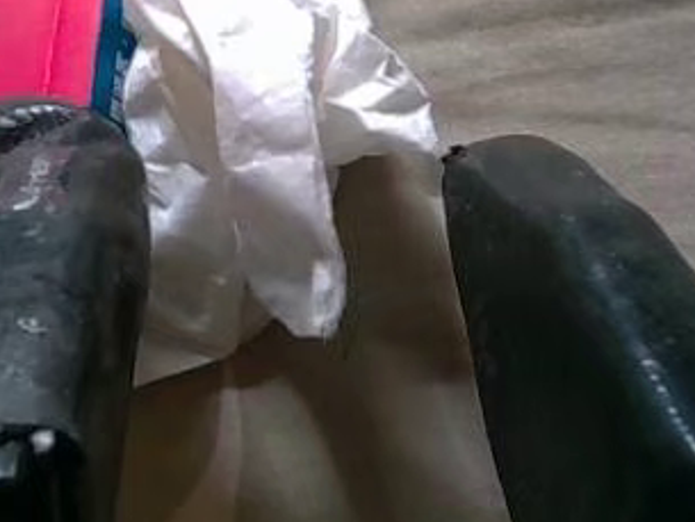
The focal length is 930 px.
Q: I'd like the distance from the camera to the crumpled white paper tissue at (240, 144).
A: 10.8 cm
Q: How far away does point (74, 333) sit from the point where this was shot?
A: 6.1 cm
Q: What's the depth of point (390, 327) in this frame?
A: 11.5 cm
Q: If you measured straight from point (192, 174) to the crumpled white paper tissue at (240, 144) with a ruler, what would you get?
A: 1.1 cm
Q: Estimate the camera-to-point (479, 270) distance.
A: 10.3 cm
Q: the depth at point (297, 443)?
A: 11.4 cm
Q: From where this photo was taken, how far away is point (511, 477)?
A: 9.9 cm
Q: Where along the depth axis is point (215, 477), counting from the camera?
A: 11.5 cm
